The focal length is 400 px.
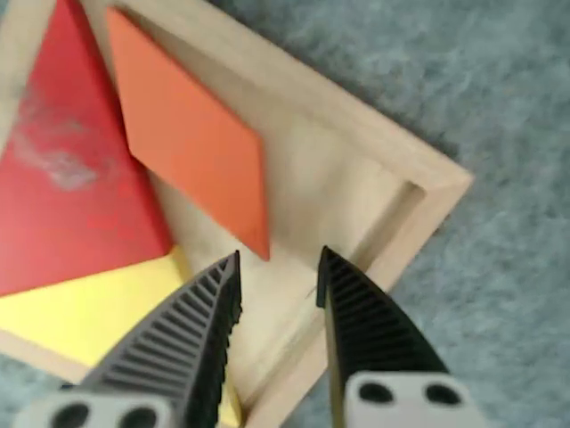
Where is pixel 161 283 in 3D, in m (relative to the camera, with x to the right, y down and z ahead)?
(-0.036, 0.020, 0.119)

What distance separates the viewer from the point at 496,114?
11.0 cm

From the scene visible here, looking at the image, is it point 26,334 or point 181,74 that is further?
point 26,334

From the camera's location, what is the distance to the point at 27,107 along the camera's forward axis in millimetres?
102

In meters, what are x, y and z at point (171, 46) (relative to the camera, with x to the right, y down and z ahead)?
(-0.028, -0.042, 0.101)

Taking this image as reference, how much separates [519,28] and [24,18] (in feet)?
0.399

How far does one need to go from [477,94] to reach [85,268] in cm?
12.0

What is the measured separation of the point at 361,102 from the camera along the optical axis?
0.102 meters

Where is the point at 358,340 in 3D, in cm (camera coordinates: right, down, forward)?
(1.7, 2.8, 9.0)

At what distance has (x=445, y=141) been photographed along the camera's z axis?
112 millimetres

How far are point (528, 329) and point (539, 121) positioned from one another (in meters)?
0.069

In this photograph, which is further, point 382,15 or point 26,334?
point 26,334

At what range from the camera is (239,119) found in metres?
0.105

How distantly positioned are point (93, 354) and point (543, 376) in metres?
0.153

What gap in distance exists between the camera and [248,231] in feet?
0.367

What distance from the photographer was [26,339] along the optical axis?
0.416 ft

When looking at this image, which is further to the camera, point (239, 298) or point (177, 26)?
point (239, 298)

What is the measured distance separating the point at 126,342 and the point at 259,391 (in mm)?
68

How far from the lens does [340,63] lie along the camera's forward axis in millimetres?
105

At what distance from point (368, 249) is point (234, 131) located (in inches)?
2.04

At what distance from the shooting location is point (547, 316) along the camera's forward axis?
0.435 ft
